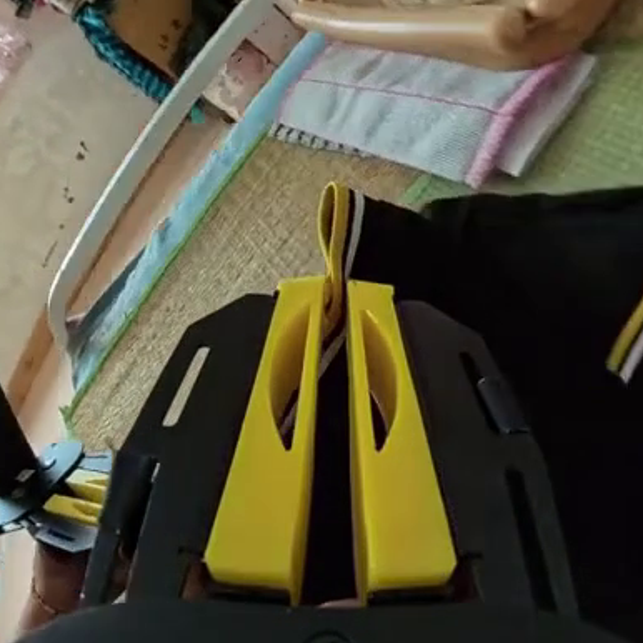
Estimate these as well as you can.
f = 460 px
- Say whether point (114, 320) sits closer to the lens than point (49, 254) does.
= yep
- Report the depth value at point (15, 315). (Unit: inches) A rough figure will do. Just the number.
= 108
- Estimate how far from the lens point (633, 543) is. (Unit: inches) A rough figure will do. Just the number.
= 7
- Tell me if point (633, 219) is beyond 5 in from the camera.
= yep
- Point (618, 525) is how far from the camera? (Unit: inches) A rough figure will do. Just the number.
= 7
